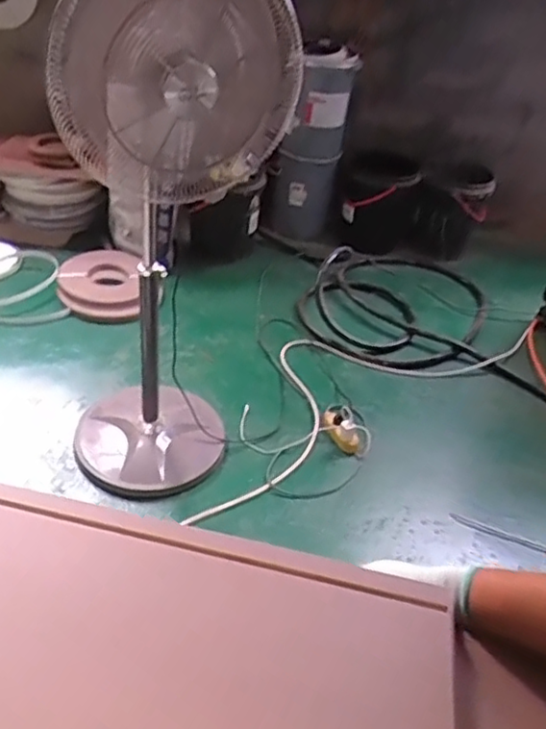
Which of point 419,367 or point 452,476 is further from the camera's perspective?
point 419,367

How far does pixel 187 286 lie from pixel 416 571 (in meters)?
2.299

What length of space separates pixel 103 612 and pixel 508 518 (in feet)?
5.236

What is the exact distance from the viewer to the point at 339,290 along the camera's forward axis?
2.601 m

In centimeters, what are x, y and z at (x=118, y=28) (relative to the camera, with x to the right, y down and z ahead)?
(-28.2, -61.3, 117.0)

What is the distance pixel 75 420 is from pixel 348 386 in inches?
35.88

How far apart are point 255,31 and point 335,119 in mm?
1421

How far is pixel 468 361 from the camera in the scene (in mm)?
2433

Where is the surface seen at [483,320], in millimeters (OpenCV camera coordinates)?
(851, -177, 2659)

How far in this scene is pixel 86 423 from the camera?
1.976 metres

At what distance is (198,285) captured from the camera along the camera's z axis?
2800 mm

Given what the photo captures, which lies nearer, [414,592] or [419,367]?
[414,592]

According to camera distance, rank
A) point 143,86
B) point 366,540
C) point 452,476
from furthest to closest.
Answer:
point 452,476 > point 366,540 > point 143,86

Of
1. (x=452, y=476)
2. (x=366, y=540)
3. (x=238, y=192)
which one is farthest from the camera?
(x=238, y=192)

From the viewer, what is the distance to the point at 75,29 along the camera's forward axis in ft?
3.665

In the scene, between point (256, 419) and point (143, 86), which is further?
point (256, 419)

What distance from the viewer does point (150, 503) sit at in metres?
1.790

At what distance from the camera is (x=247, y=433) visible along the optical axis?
2.026 meters

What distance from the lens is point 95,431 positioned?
198.5cm

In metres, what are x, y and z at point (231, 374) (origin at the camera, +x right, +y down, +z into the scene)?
(-0.140, 0.034, 2.178)

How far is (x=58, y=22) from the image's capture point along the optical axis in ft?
3.553

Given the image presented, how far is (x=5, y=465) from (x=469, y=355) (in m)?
1.638

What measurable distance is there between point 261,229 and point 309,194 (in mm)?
253
